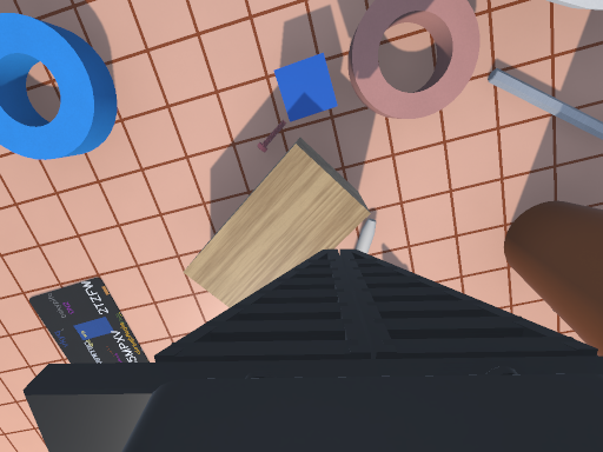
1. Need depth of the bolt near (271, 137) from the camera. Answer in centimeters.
17.0
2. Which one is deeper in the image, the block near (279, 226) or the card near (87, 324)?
card
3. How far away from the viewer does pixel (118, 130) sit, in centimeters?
17.6
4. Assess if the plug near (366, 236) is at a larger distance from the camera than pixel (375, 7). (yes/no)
Yes
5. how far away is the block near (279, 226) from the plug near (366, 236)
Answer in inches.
2.3
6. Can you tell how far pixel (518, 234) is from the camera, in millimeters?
175
